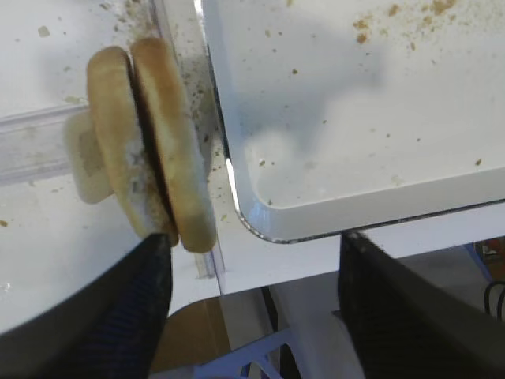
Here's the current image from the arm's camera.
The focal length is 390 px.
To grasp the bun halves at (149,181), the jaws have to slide left.
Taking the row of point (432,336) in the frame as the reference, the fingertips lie above it.
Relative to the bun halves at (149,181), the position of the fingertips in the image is lower.
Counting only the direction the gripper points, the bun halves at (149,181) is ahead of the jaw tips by 0.024 meters.
